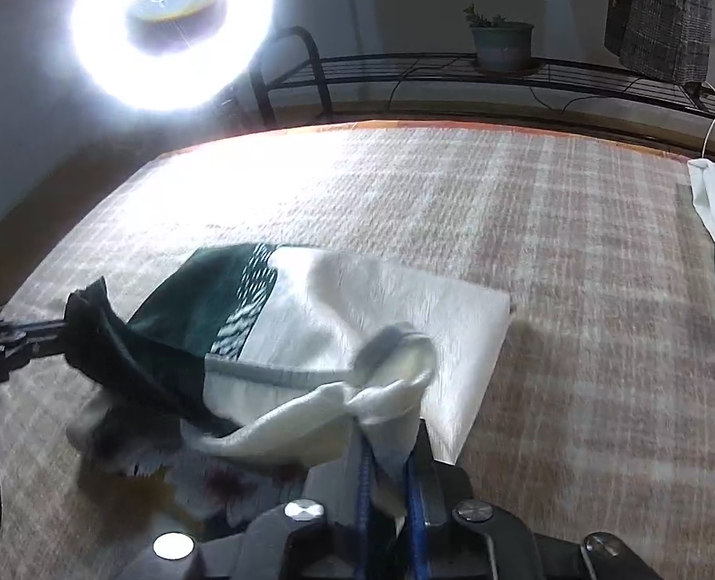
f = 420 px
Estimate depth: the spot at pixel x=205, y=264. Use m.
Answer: The spot at pixel x=205, y=264 sits about 0.299 metres away.
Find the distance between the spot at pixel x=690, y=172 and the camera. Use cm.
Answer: I'd estimate 28.9 centimetres.
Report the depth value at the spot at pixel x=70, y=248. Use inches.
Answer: The camera is 18.6 inches from the spot at pixel x=70, y=248.
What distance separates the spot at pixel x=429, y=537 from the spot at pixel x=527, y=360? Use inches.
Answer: 6.5 inches or so.
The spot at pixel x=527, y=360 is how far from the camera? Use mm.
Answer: Roughly 212 millimetres from the viewpoint.
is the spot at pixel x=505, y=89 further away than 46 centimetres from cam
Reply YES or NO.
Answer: YES
